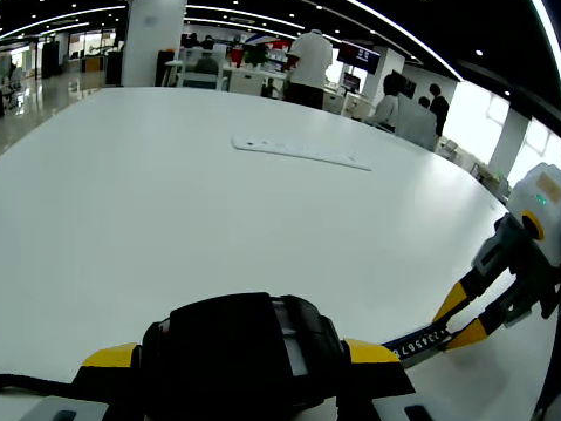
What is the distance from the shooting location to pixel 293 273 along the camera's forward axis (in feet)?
0.678

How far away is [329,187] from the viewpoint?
1.224 ft

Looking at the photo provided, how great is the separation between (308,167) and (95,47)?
6440mm

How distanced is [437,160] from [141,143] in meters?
1.310

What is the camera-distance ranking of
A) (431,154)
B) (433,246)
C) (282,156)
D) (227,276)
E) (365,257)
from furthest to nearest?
(431,154), (282,156), (433,246), (365,257), (227,276)

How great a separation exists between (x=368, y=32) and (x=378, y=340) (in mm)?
6888

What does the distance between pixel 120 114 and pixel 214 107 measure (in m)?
0.257

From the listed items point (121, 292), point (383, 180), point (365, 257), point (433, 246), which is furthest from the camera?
point (383, 180)

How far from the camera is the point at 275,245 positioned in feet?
0.756

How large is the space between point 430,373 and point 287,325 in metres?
0.180

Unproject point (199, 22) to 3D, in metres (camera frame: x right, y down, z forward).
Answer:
(-1.912, -4.983, 4.910)

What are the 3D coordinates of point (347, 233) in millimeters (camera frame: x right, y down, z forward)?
(78, 26, 280)

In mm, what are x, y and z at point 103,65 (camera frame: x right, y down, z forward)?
(-3720, -3321, 3736)

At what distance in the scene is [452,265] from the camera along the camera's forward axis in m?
0.300

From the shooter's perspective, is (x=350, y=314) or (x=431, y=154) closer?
(x=350, y=314)

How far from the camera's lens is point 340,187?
38.4cm

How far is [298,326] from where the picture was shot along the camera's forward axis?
0.246ft

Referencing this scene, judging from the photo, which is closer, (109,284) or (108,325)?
(108,325)

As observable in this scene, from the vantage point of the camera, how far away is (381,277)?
235 mm

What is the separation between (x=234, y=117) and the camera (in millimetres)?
555

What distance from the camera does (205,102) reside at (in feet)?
2.091

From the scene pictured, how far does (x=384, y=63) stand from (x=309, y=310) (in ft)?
22.245

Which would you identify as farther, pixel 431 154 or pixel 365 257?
pixel 431 154
